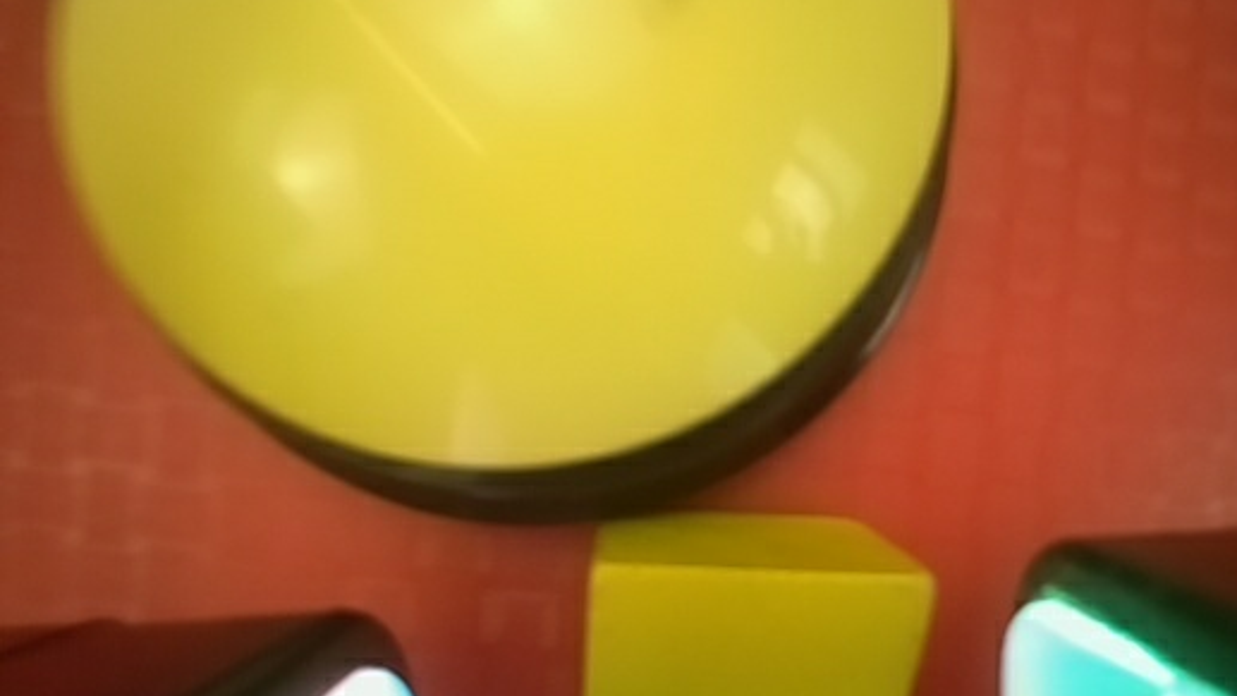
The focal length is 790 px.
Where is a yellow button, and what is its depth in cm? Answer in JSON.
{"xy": [496, 125], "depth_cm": 5.9}
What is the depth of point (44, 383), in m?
0.088
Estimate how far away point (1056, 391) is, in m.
0.098
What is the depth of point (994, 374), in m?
0.097
